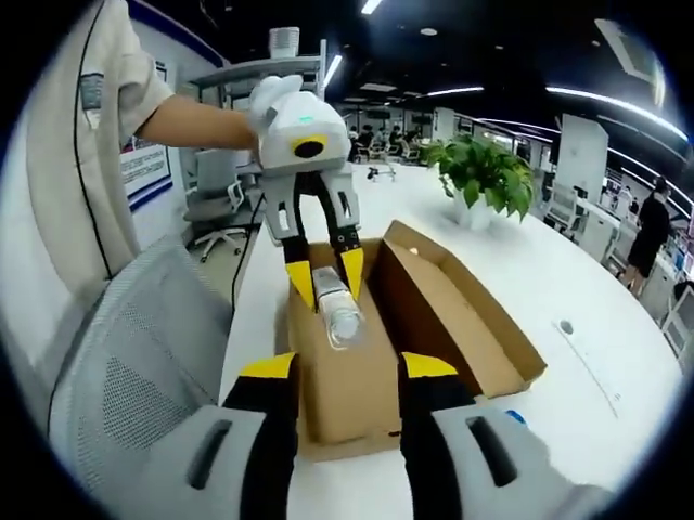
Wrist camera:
Prompt: If a tool sweeps the bottle at (343, 320) rightward in the camera image, does the bottle at (343, 320) get closer to the potted plant at (488, 179)?
a) yes
b) no
Response: a) yes

Prompt: If the potted plant at (488, 179) were pushed straight away from the bottle at (343, 320), which way would it move from the camera's view, right or left?
a) left
b) right
Response: b) right

Prompt: Reading the picture downward from its upper edge, which comes last, the bottle at (343, 320) or the potted plant at (488, 179)?
a) the bottle
b) the potted plant
Response: a) the bottle

